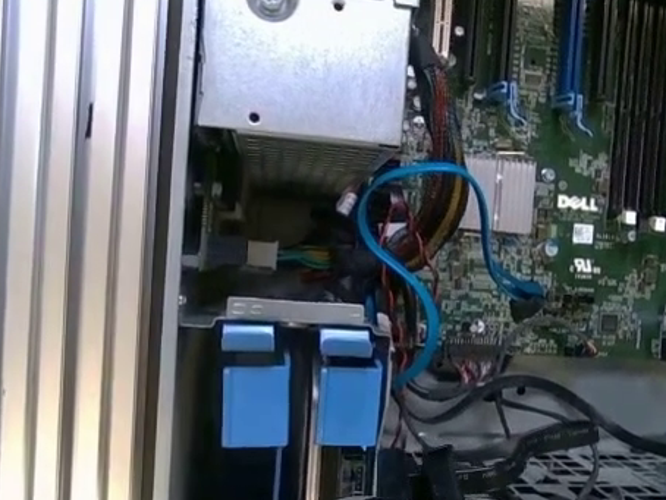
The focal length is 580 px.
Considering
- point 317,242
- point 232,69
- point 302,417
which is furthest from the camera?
point 317,242

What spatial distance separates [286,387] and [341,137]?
0.263 feet

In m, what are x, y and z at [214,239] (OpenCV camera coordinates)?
(-0.039, -0.003, 0.198)

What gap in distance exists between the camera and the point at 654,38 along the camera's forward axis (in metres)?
0.347

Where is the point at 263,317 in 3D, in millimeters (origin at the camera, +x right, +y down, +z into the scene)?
(-22, 21, 184)

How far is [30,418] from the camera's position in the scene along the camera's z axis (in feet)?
1.037

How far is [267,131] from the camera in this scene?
176 mm

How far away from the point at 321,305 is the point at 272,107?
0.062 meters

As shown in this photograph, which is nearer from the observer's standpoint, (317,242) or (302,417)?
(302,417)

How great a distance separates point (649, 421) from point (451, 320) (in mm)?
157

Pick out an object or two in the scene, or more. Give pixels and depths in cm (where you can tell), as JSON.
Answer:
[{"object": "motherboard", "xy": [631, 156], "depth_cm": 34.3}, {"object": "blue wire", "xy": [420, 296]}]

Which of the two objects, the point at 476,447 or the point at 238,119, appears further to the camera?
the point at 476,447

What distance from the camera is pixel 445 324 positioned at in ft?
1.081

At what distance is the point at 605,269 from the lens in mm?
343

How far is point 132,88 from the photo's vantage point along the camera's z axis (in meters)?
0.332

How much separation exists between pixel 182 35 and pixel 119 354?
0.210 meters

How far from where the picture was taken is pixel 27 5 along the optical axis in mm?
324

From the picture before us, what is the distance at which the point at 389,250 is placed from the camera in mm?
273
